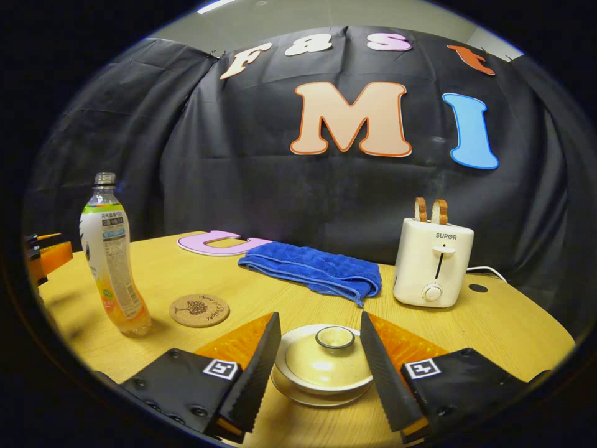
Estimate how far from the lens the glazed ceramic teacup at <323, 373> is. In centimeters, please. Answer: Approx. 10.1 centimetres
Give me the direct distance from the glazed ceramic teacup at <323, 373> to pixel <222, 308>. In centimeters, please. Answer: Approx. 23.3 centimetres
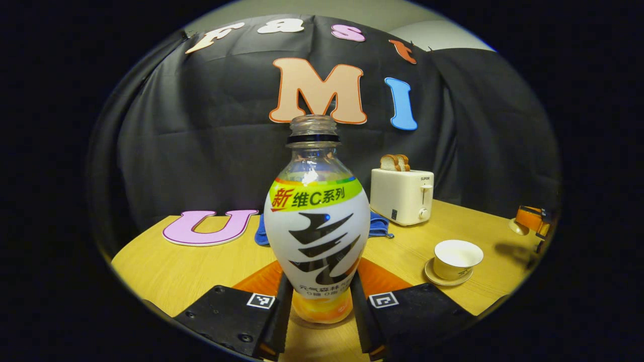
Estimate how far from the lens the bottle at <316, 236> is. In centimeters, please. Answer: Approx. 6.9 centimetres
Give me the direct distance from the bottle at <316, 236> to pixel <418, 200>. In centimeters, please. Answer: Approx. 44.0 centimetres
